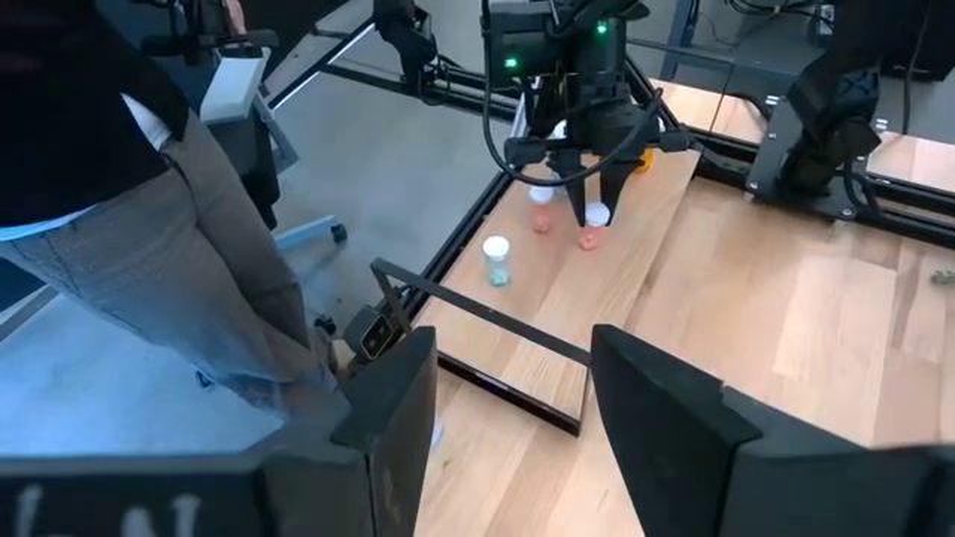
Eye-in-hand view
The white cap at 496,245 sits 0.39 m from the gripper's fingertips.
